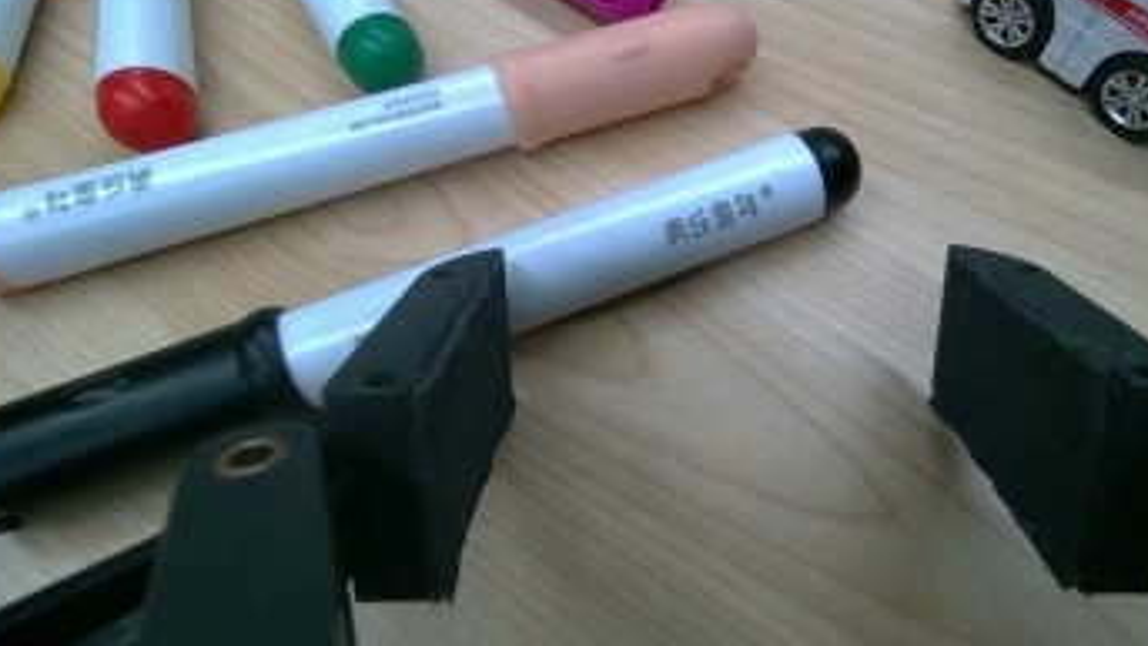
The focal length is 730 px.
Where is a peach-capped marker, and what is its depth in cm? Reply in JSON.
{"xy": [48, 229], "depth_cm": 11.1}
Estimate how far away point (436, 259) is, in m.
0.121
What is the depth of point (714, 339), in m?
0.113
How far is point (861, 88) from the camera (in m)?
0.141
